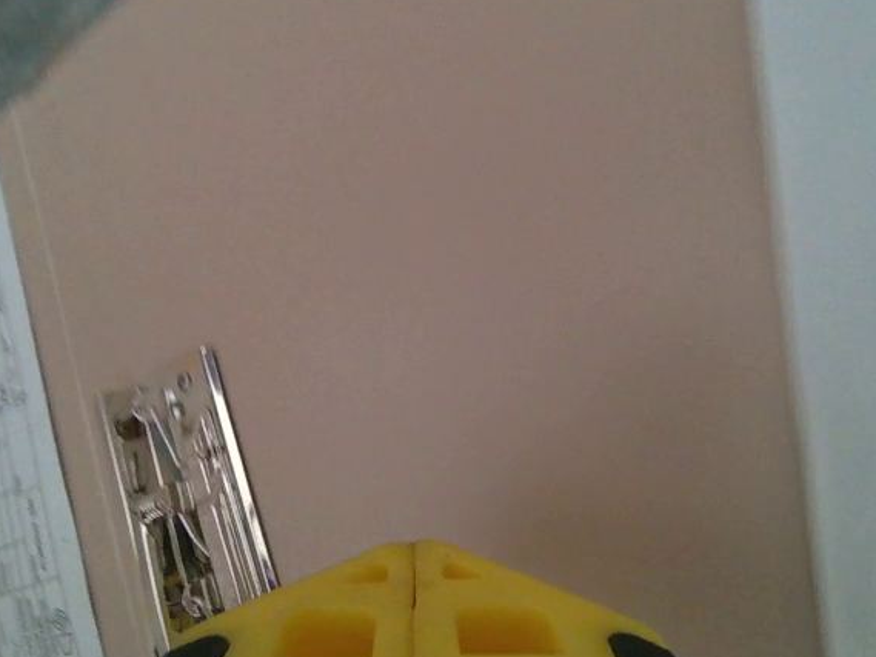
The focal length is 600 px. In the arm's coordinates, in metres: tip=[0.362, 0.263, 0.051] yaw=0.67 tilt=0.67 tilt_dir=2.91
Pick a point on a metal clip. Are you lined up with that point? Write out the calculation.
Metal clip: at (196, 528)
Going straight down, the gripper lands at: (488, 522)
Error right in the picture: about -0.078 m
Error up in the picture: about -0.010 m
Picture right, in the arm's axes = (cos(yaw), sin(yaw)) = (cos(0.67), sin(0.67)) = (0.784, 0.621)
Picture up, in the arm's axes = (-sin(yaw), cos(yaw)) = (-0.621, 0.784)
Move = error right * picture right + error up * picture up = -0.078 * (0.784, 0.621) + (-0.010) * (-0.621, 0.784) = (-0.055, -0.056) m
Goal = tip + move = (0.362, 0.263) + (-0.055, -0.056) = (0.307, 0.207) m
Distance to move = sqrt((-0.055)^2 + (-0.056)^2) = 0.078 m
Lined up (within 0.02 m)? 0.078 >= 0.02, so no
